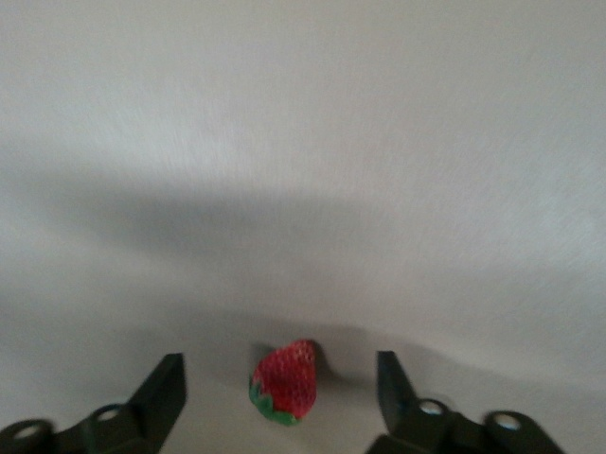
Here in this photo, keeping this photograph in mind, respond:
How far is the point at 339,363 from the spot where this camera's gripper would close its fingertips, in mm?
30

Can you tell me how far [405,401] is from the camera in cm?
11.4

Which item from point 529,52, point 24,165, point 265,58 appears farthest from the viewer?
point 24,165

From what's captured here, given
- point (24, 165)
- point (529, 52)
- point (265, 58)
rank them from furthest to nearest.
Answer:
point (24, 165)
point (265, 58)
point (529, 52)

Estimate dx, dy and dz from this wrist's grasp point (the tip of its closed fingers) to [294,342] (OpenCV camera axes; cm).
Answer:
(0.5, -0.5, 1.1)

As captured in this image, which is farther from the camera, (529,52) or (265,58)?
(265,58)

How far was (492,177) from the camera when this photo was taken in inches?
6.17

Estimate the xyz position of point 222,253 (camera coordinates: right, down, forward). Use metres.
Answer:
(-0.042, 0.013, 0.186)

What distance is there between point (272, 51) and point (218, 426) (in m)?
0.192

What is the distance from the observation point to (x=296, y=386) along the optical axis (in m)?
0.160

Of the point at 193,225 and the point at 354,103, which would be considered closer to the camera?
the point at 354,103

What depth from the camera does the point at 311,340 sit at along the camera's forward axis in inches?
6.99

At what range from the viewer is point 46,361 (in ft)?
0.702

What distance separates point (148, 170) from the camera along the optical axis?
194 mm

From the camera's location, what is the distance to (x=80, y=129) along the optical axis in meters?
0.202

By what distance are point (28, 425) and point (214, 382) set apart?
0.323 ft

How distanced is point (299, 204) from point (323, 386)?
0.089 m

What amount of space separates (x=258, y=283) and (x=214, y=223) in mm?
38

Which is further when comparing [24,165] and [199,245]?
[24,165]

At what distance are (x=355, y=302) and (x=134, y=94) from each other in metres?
0.158

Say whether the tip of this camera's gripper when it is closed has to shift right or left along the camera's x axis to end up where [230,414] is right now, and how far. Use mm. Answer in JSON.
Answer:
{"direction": "left", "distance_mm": 28}

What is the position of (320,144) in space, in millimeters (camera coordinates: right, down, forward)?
(7, -40, 173)

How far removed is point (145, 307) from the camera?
0.198 m

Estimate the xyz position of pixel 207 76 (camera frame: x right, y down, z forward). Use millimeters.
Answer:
(-49, -77, 184)

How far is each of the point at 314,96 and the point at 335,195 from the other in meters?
0.048

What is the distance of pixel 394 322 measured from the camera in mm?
168

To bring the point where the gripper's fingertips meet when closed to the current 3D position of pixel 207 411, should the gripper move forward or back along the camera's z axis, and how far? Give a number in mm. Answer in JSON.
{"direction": "forward", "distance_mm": 28}
